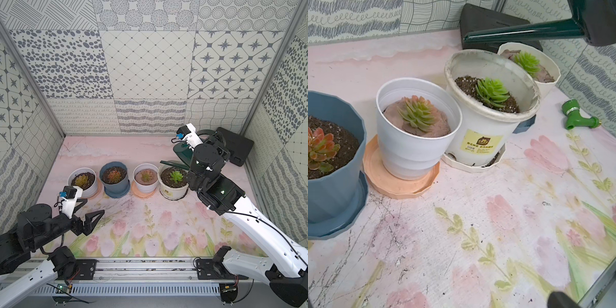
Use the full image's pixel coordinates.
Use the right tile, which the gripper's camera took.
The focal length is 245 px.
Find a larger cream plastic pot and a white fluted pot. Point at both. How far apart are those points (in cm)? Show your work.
Larger cream plastic pot: pixel (492, 133), depth: about 39.8 cm
White fluted pot: pixel (551, 70), depth: about 53.1 cm
Difference across the image: about 21.8 cm
Depth difference = 53.1 - 39.8 = 13.3 cm
Straight-line distance = sqrt(difference across the image^2 + depth difference^2) = sqrt(21.8^2 + 13.3^2) = 25.5 cm
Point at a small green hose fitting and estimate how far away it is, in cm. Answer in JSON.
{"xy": [578, 116], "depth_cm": 62.7}
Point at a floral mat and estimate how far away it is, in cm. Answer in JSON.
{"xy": [463, 240], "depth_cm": 38.9}
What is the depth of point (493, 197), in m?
0.449
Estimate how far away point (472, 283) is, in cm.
35.4
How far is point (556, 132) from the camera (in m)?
0.607
